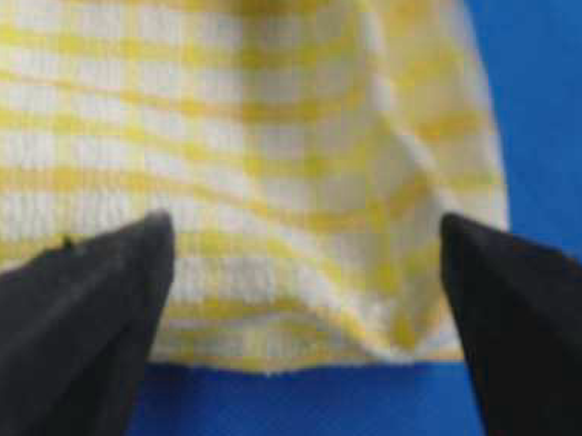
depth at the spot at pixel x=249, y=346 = 193 mm
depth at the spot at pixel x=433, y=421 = 204 mm
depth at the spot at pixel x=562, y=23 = 245 mm
